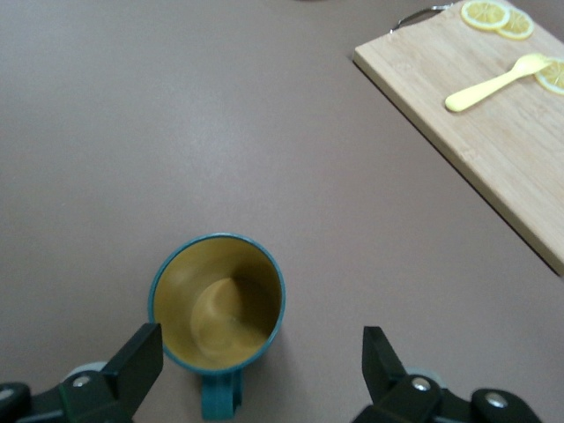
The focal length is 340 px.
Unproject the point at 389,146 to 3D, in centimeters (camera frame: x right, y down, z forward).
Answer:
(11.5, -7.5, 37.2)

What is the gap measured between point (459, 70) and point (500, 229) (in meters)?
0.197

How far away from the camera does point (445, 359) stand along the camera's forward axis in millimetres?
283

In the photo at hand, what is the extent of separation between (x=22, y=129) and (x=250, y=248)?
0.315m

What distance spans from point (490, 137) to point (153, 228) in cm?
35.9

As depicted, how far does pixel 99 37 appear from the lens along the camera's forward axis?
0.429 metres

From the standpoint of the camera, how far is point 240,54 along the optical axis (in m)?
0.424

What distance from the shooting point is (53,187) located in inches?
13.28

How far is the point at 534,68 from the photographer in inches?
15.41

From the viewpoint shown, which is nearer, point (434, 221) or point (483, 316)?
point (483, 316)

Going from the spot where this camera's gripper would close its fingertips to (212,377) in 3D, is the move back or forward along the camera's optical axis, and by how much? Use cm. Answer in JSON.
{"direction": "forward", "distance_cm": 3.0}

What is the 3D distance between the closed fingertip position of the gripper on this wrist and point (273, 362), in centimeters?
12.7

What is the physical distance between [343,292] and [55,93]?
1.268 ft

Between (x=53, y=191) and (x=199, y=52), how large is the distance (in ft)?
0.769

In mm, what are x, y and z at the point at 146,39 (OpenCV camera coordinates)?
(-175, -224, 430)

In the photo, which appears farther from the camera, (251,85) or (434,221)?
(251,85)

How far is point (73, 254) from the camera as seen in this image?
30.9cm

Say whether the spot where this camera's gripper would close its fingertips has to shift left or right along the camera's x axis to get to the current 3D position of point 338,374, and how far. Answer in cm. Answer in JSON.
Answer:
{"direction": "right", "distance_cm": 5.4}

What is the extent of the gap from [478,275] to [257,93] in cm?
30.1

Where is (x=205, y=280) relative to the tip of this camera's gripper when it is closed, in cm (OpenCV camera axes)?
(-5.5, -0.8, 12.0)

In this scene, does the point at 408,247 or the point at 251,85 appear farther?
the point at 251,85

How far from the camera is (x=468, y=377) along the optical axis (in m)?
0.278

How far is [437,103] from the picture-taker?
378mm

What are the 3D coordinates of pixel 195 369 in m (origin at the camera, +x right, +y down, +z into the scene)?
(-0.049, 0.085, 0.186)

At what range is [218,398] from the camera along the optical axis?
190 millimetres

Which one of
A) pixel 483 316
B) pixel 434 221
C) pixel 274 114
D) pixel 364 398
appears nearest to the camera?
pixel 364 398

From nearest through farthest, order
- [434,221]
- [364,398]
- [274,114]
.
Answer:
[364,398], [434,221], [274,114]
